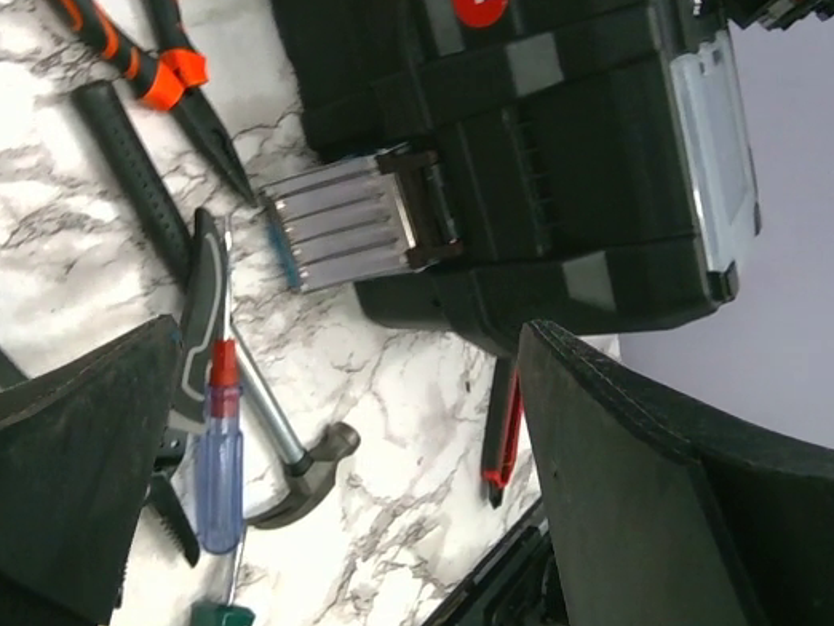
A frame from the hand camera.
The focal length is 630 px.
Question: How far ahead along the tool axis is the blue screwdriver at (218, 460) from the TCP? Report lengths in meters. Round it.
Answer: 0.04 meters

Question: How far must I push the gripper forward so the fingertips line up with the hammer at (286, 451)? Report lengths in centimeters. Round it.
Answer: 5 centimeters

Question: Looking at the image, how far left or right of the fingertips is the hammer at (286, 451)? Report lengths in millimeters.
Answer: left: 43 millimeters

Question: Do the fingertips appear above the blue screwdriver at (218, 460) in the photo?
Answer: yes

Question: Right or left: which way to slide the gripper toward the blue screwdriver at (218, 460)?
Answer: left

